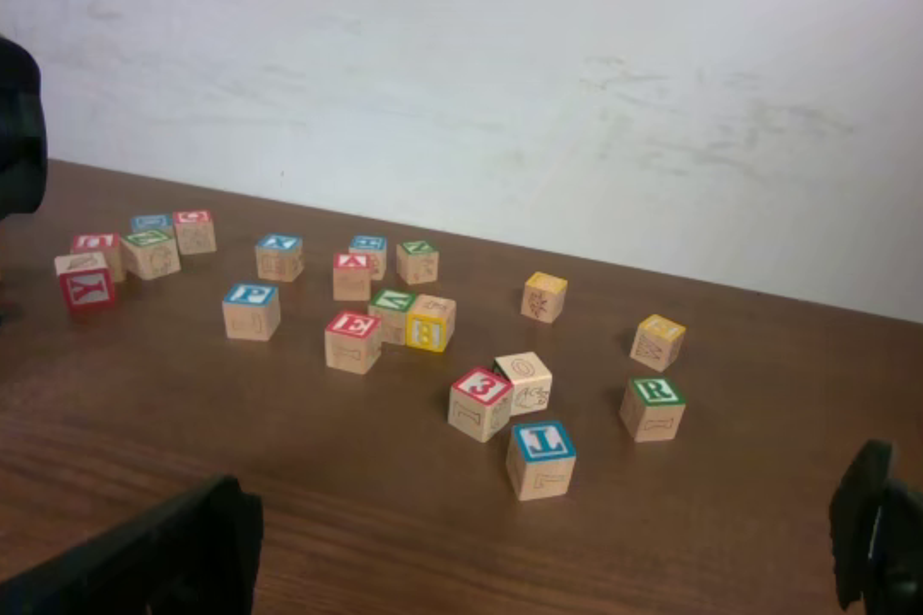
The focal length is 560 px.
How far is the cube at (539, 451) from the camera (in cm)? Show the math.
Real size: about 4.0 cm
Edges: (537, 424), (544, 495)
Apparent size = sqrt((544 - 537)^2 + (495 - 424)^2) = 71 px
Depth = focal length * real size / apparent size = 560 * 4.0 / 71 = 31.5 cm
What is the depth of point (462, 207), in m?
0.62
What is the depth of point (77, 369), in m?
0.36
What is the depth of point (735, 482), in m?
0.35
